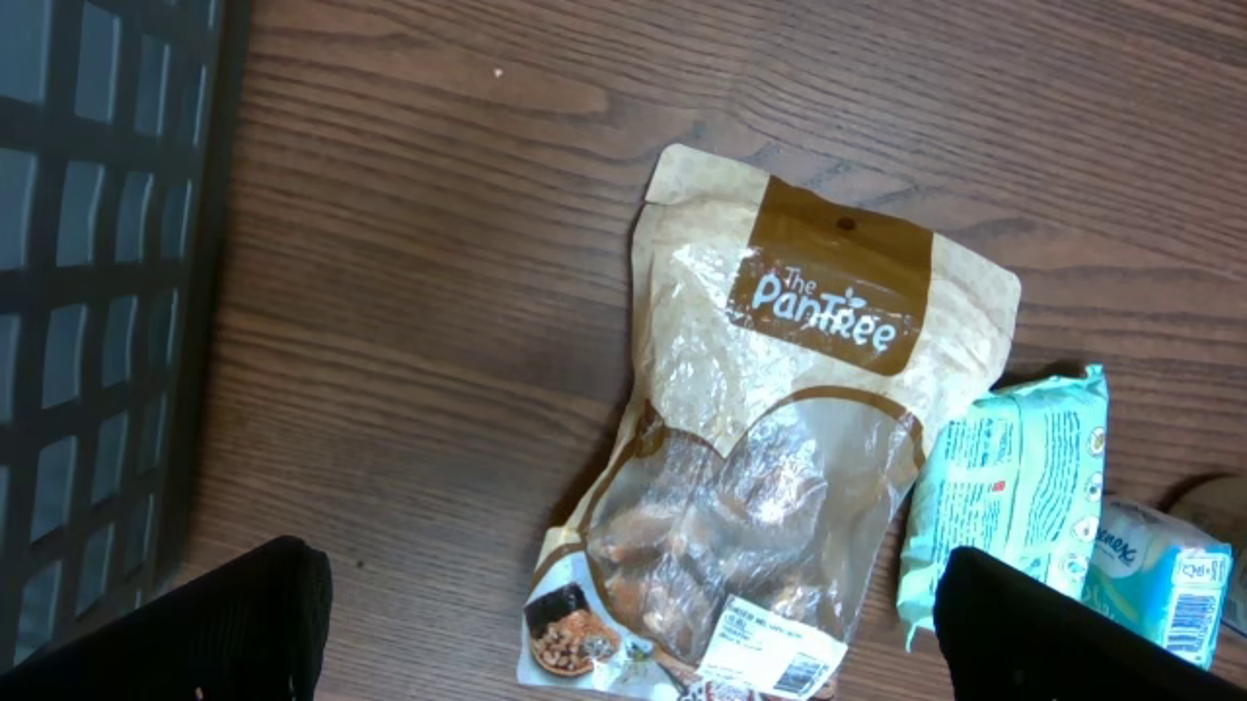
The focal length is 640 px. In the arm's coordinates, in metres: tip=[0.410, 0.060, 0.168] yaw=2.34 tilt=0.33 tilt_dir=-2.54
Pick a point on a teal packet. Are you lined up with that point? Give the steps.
Teal packet: at (1010, 479)
Where the gripper would land: (599, 378)
Error right in the picture ≈ 0.166 m
Error up in the picture ≈ -0.037 m
Picture right, in the arm's axes = (cos(yaw), sin(yaw)) = (cos(2.34), sin(2.34)) = (-0.696, 0.718)
Picture up, in the arm's axes = (-sin(yaw), cos(yaw)) = (-0.718, -0.696)
Move = error right * picture right + error up * picture up = 0.166 * (-0.696, 0.718) + (-0.037) * (-0.718, -0.696) = (-0.089, 0.145) m
New position = tip + move = (0.410, 0.060) + (-0.089, 0.145) = (0.321, 0.205) m
Length of the move = sqrt((-0.089)^2 + 0.145^2) = 0.170 m
Lined up (within 0.02 m)? 0.170 >= 0.02, so no
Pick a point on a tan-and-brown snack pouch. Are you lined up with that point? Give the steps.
Tan-and-brown snack pouch: at (825, 318)
Where the gripper would land: (599, 378)
Error right in the picture ≈ 0.082 m
Error up in the picture ≈ 0.029 m
Picture right, in the arm's axes = (cos(yaw), sin(yaw)) = (cos(2.34), sin(2.34)) = (-0.696, 0.718)
Picture up, in the arm's axes = (-sin(yaw), cos(yaw)) = (-0.718, -0.696)
Move = error right * picture right + error up * picture up = 0.082 * (-0.696, 0.718) + 0.029 * (-0.718, -0.696) = (-0.078, 0.039) m
New position = tip + move = (0.410, 0.060) + (-0.078, 0.039) = (0.332, 0.099) m
Length of the move = sqrt((-0.078)^2 + 0.039^2) = 0.087 m
Lined up (within 0.02 m)? 0.087 >= 0.02, so no
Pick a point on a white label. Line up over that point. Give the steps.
White label: at (772, 655)
Where the gripper would land: (599, 378)
Error right in the picture ≈ 0.069 m
Error up in the picture ≈ -0.104 m
Picture right, in the arm's axes = (cos(yaw), sin(yaw)) = (cos(2.34), sin(2.34)) = (-0.696, 0.718)
Picture up, in the arm's axes = (-sin(yaw), cos(yaw)) = (-0.718, -0.696)
Move = error right * picture right + error up * picture up = 0.069 * (-0.696, 0.718) + (-0.104) * (-0.718, -0.696) = (0.027, 0.122) m
New position = tip + move = (0.410, 0.060) + (0.027, 0.122) = (0.437, 0.182) m
Length of the move = sqrt(0.027^2 + 0.122^2) = 0.125 m
Lined up before moving (within 0.02 m)? 0.125 >= 0.02, so no
